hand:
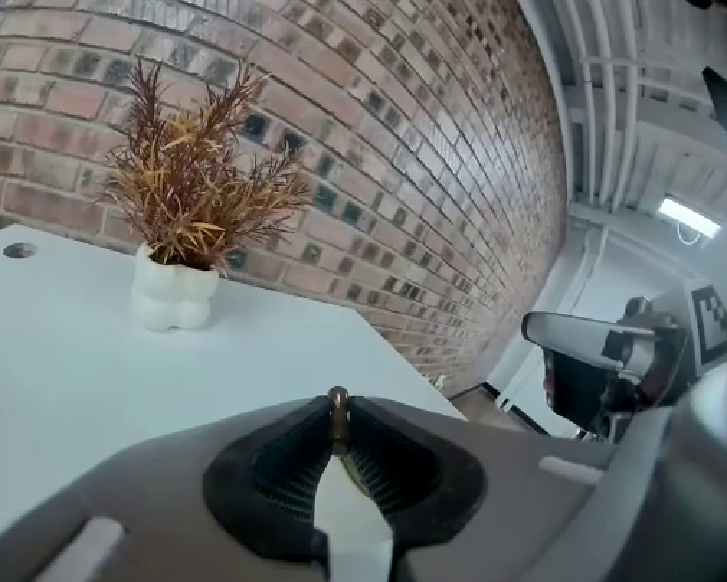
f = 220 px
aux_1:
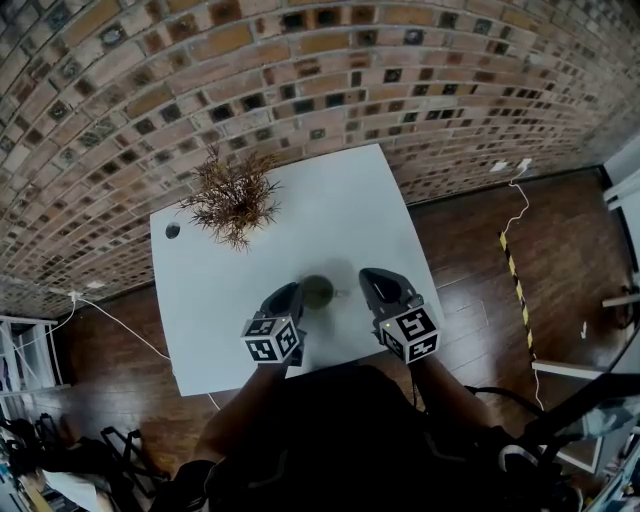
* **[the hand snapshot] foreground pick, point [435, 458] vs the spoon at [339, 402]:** point [435, 458]
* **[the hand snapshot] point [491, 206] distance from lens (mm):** 831
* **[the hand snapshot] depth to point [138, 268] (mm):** 153
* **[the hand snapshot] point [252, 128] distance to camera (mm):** 290
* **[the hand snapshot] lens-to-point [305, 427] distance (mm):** 77
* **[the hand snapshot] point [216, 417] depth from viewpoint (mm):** 146
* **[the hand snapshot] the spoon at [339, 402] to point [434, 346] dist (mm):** 1079
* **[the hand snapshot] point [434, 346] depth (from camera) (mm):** 1086
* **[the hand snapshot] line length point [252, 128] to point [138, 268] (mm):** 294
